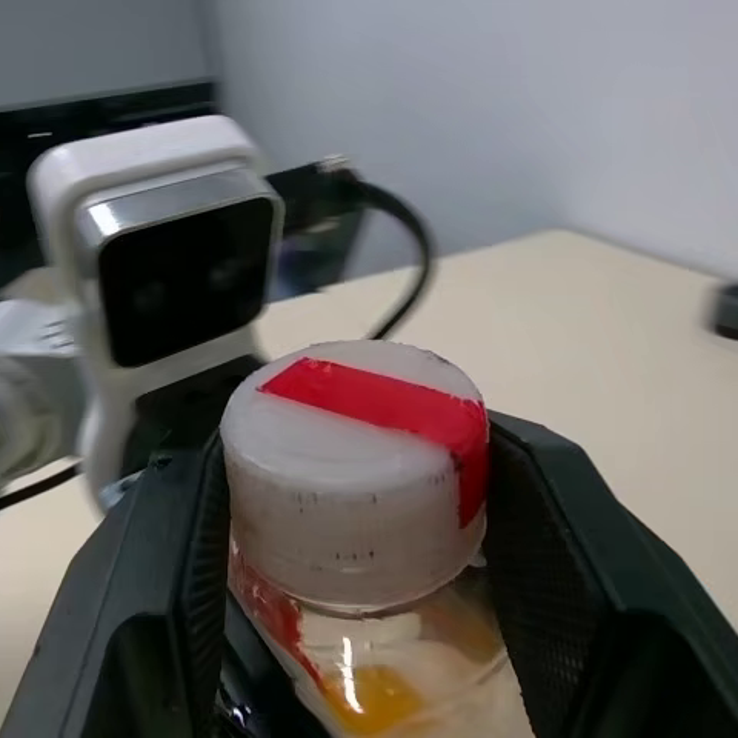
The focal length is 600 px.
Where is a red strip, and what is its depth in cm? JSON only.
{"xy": [451, 422], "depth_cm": 8.1}
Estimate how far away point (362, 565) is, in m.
0.079
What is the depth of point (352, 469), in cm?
7.6
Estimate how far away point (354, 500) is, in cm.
7.4
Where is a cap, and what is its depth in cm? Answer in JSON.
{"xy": [354, 438], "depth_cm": 8.1}
